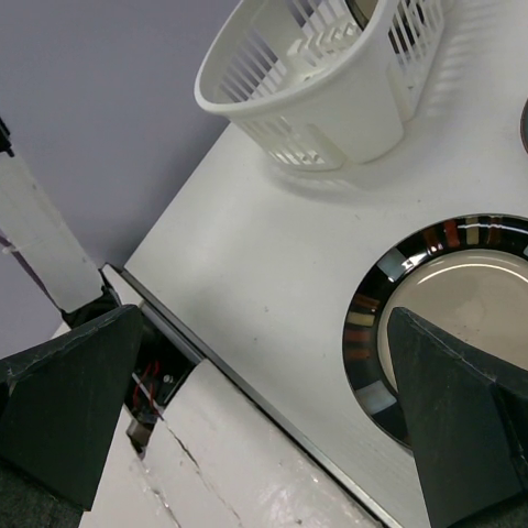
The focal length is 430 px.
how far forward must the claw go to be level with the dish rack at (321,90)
34.8 cm

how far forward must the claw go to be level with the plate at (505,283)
14.4 cm

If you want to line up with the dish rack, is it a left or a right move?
right

